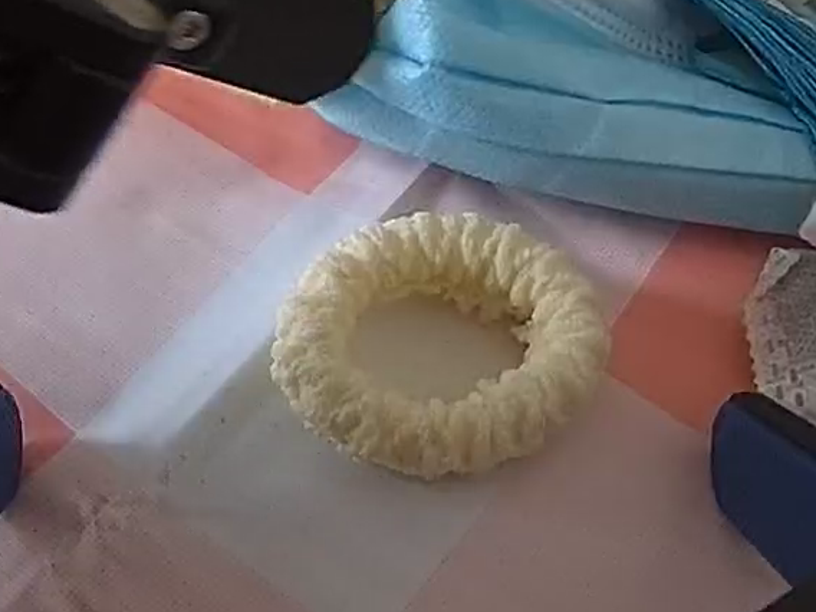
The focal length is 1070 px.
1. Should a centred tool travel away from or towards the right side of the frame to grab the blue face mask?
Towards.
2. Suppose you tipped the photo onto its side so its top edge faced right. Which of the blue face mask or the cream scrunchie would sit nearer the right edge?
The blue face mask.
